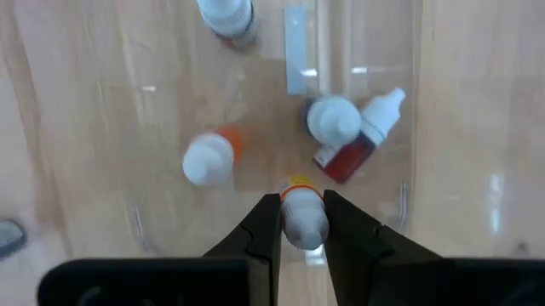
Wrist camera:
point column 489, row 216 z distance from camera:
14.2 centimeters
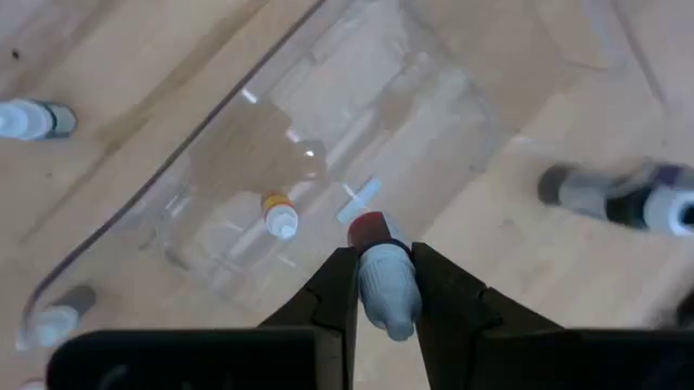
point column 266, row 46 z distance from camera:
20.5 centimeters
